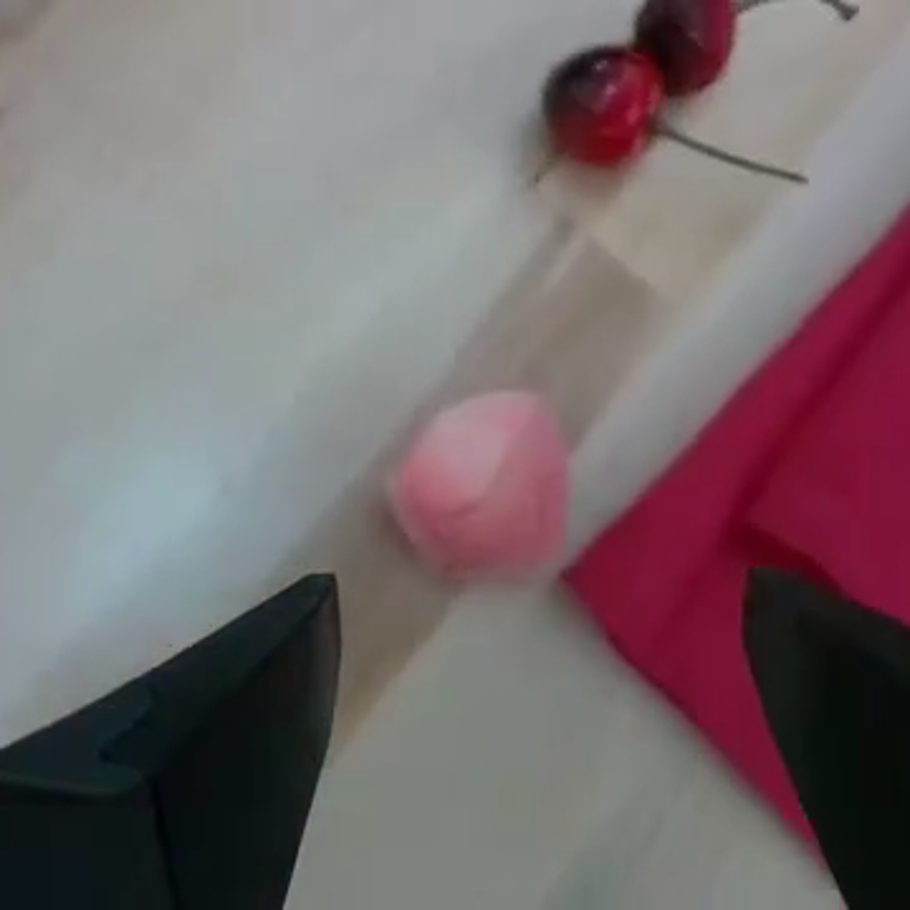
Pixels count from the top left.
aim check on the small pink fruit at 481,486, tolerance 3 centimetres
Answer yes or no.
Yes

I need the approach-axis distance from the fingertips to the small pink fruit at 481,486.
About 0.7 inches.

